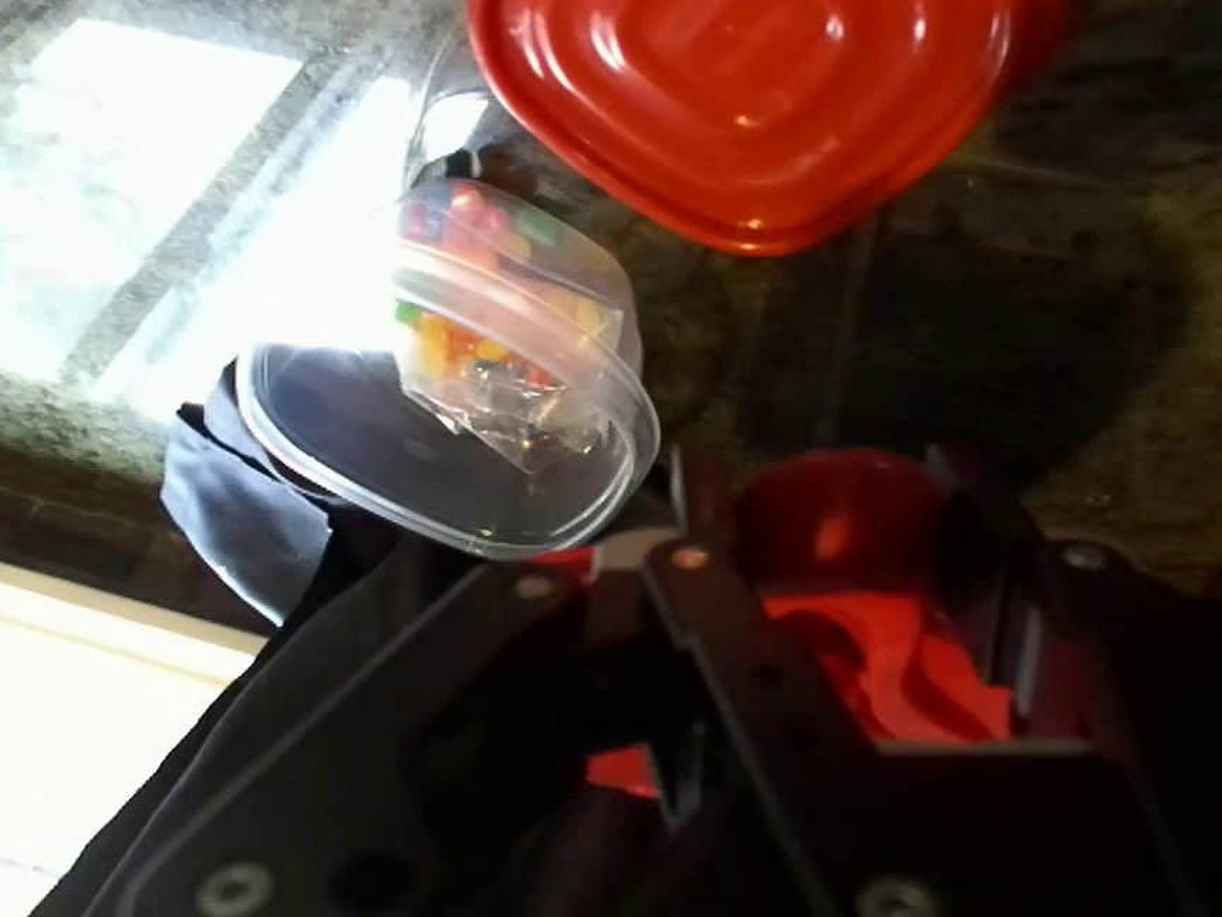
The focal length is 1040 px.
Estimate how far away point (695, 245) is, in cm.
41.7
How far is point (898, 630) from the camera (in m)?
0.158
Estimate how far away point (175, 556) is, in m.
0.822
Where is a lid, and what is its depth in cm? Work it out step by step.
Position in the image: (741, 44)
Edges: (485, 73), (1005, 73)
Size in the image = 1005 - 485 = 520 px
Real size ≈ 16.9 cm
Distance from the camera = focal length × real size / size in the image = 1040 × 16.9 / 520 = 33.8 cm
